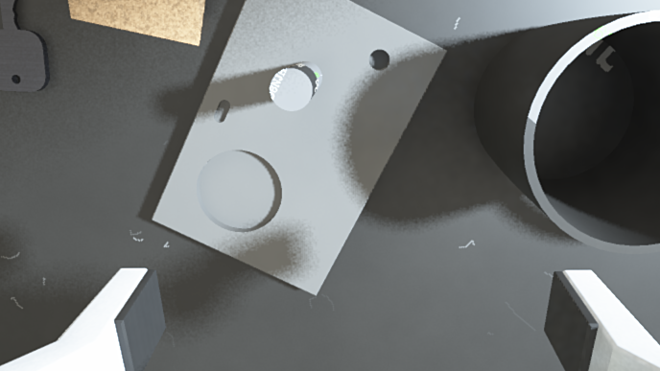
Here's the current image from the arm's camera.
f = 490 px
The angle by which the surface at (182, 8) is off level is 24 deg.
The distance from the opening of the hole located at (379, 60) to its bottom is 0.7 centimeters.
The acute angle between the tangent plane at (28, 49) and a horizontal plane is 0 deg.
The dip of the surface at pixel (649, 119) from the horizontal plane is 87 deg.
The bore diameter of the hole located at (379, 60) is 0.8 centimeters.
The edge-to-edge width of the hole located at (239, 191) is 3.7 centimeters.
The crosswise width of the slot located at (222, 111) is 0.5 centimeters.
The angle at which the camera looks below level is 73 deg.
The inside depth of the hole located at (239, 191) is 0.4 centimeters.
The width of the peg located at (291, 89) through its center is 1.3 centimeters.
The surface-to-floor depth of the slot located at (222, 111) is 0.3 centimeters.
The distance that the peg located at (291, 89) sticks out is 4.7 centimeters.
